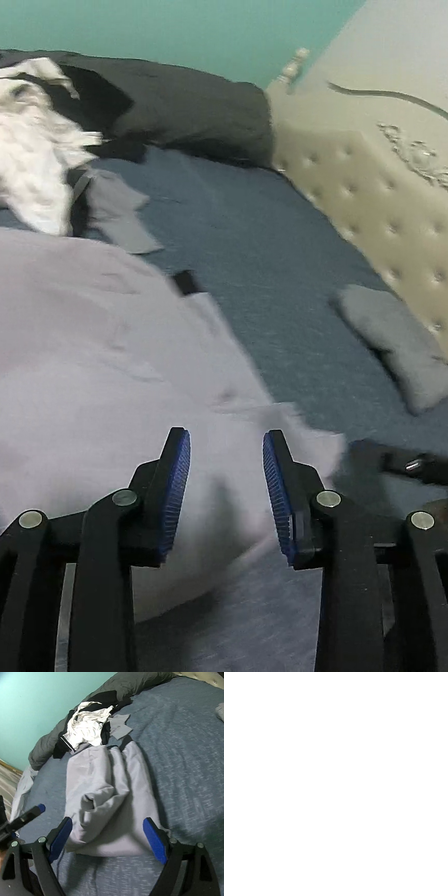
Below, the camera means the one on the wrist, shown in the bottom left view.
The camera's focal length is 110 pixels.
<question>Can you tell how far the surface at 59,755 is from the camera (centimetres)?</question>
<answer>About 73.8 cm</answer>
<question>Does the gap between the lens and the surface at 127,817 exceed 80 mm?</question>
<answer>Yep</answer>
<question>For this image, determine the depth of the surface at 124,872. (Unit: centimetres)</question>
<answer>About 15.8 cm</answer>
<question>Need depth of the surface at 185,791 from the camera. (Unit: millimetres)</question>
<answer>About 170 mm</answer>
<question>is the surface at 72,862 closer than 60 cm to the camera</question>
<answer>Yep</answer>
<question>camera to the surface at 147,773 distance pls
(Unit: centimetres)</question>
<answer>About 22.6 cm</answer>
